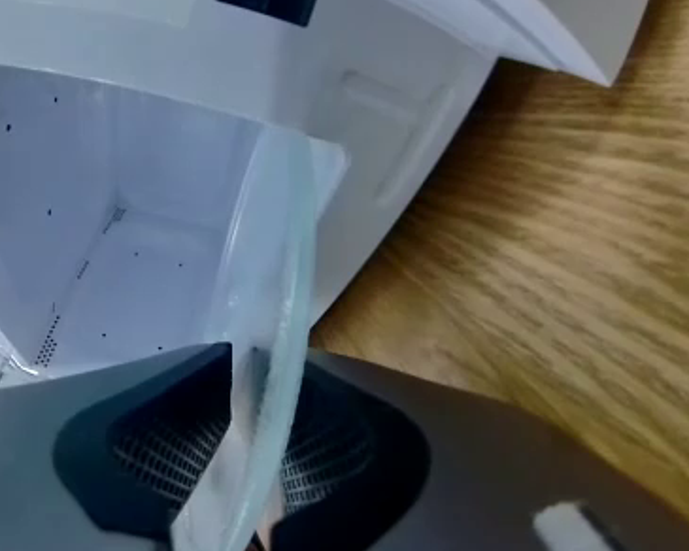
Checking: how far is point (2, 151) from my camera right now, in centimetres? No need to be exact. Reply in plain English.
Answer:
The camera is separated from point (2, 151) by 9cm.
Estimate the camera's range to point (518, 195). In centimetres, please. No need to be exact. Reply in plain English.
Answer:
The estimated depth of point (518, 195) from the camera is 8cm.
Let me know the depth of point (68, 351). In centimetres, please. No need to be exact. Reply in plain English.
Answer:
Point (68, 351) has a depth from the camera of 20cm.
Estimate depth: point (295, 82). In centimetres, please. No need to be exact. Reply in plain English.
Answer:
From the lens, point (295, 82) is about 6cm away.
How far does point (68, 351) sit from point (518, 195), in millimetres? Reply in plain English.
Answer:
Taking depth into account, point (518, 195) and point (68, 351) are 345mm apart.
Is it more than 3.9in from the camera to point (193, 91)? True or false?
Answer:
False
